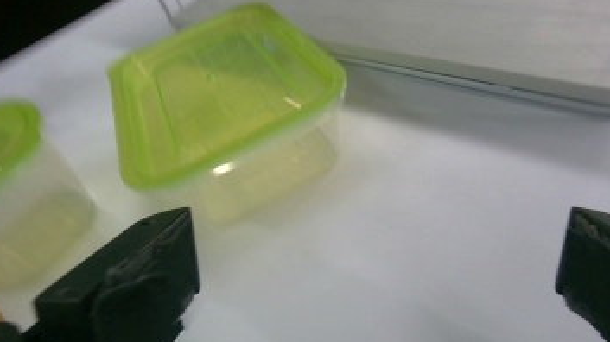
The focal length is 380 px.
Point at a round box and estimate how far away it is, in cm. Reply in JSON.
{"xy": [4, 180], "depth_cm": 16.8}
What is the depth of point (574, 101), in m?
0.192
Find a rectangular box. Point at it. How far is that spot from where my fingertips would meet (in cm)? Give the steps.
Where the fingertips would meet: at (372, 220), depth ≈ 11.2 cm
Rectangular box: at (228, 102), depth ≈ 26.2 cm
Ahead = object depth − fingertip depth = 26.2 − 11.2 = 15.0 cm
Right of the fingertips ≈ -8.9 cm
Down from the fingertips ≈ -7.3 cm
Straight-line distance = √(ahead² + right² + down²) = √(15.0² + (-8.9)² + (-7.3)²) = 18.9 cm
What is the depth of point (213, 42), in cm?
25.7
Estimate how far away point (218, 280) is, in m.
0.178
